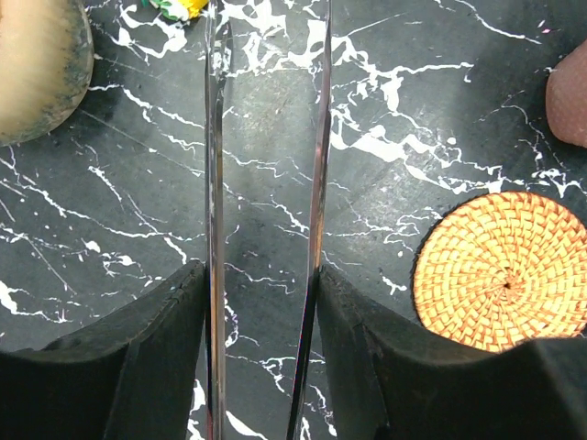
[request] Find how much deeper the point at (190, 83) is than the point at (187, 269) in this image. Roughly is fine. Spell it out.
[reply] ninety-six millimetres
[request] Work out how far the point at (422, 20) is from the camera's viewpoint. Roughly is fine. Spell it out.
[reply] two hundred twenty-eight millimetres
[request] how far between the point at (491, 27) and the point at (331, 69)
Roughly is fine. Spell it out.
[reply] ninety-two millimetres
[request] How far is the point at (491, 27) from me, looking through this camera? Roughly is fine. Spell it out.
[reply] two hundred twenty-nine millimetres
